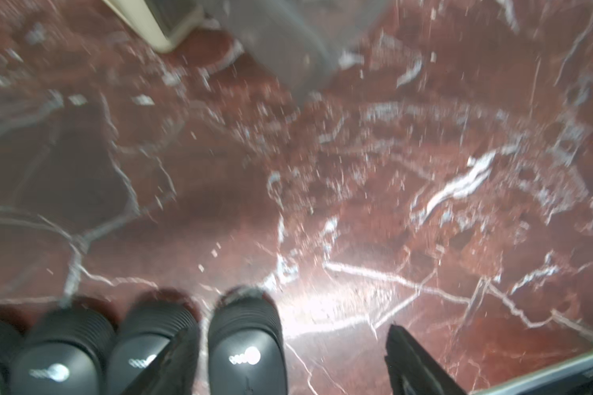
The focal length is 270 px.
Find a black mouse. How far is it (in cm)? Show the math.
Pixel: (247, 362)
Opposite edges: (208, 365), (284, 359)
Size in pixels = sqrt((284 - 208)**2 + (365 - 359)**2) = 76 px
Actual size ~ 5.5 cm
Depth = focal length * actual size / size in pixels = 270 * 5.5 / 76 = 19.5 cm
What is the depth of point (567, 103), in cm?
27.7
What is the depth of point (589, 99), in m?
0.281
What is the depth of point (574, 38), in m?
0.282
